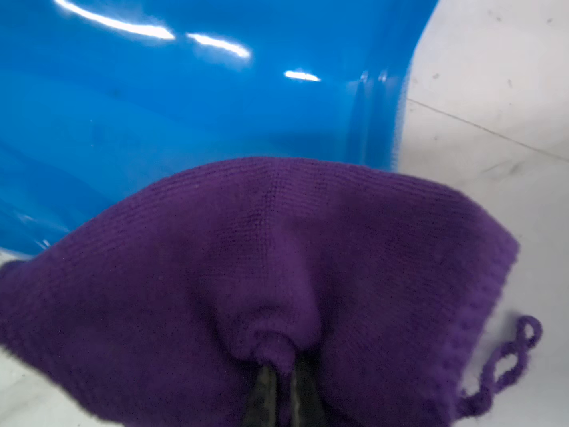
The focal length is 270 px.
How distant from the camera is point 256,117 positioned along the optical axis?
11.7 centimetres

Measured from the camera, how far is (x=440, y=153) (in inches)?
4.79

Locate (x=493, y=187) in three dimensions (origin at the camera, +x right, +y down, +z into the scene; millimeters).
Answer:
(94, -11, 120)

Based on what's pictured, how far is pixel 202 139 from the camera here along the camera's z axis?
114 millimetres

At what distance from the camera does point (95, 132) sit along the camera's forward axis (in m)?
0.113

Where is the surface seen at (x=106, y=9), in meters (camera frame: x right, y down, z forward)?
(-0.078, -0.083, 0.118)

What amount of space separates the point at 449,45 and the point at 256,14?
88mm

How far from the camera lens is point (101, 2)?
0.385ft

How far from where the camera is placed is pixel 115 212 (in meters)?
0.073

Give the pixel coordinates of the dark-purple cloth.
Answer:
(243,264)

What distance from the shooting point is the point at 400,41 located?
0.121 meters

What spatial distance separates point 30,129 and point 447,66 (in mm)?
186

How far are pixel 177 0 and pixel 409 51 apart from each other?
0.104m

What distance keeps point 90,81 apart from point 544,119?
20.2cm

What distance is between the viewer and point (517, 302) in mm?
118
